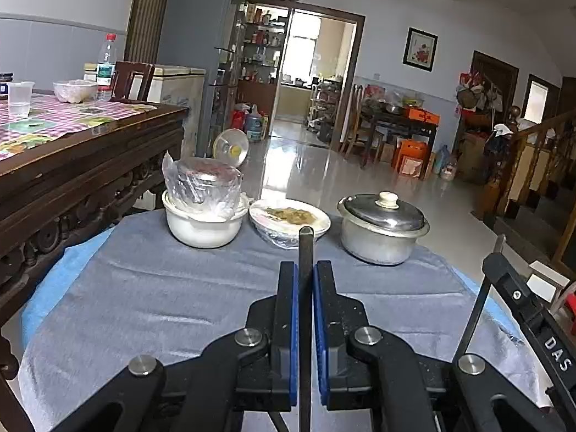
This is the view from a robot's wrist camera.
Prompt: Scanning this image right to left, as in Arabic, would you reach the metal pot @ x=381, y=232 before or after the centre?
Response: Before

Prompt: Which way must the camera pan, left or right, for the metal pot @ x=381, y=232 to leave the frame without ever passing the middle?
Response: Left

